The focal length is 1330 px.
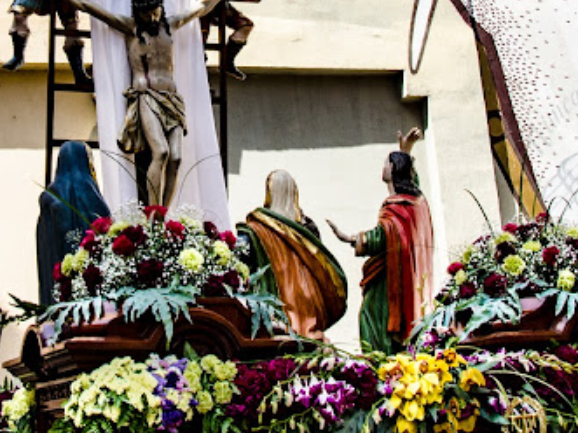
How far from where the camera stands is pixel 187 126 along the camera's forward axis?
7.56 m

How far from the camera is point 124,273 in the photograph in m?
5.01

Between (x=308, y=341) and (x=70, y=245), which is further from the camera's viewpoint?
(x=70, y=245)

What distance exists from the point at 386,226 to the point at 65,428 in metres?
3.15

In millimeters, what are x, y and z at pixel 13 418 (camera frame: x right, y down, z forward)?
(-1136, 831, 5489)

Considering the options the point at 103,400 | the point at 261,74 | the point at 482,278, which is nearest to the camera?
the point at 103,400

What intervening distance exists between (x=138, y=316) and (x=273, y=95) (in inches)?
274

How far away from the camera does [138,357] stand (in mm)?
4838

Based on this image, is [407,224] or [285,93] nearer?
[407,224]

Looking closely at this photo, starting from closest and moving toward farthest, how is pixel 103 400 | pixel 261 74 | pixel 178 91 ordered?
1. pixel 103 400
2. pixel 178 91
3. pixel 261 74

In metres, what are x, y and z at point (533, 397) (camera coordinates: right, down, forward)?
(0.93, 0.69, 5.08)

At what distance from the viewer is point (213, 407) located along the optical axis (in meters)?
4.72

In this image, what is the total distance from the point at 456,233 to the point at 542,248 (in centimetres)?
582

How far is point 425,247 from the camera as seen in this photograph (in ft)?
24.8

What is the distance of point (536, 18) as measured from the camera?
38.1 feet

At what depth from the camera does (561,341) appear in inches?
215

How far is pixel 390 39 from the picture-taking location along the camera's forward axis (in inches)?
464

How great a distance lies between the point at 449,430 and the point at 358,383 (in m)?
0.38

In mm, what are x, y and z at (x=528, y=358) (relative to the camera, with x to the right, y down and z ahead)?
(942, 560, 5249)

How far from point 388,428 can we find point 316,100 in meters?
7.07

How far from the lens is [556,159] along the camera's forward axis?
1143cm

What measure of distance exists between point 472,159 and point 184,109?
16.2 ft

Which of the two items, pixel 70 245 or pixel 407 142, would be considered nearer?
pixel 70 245
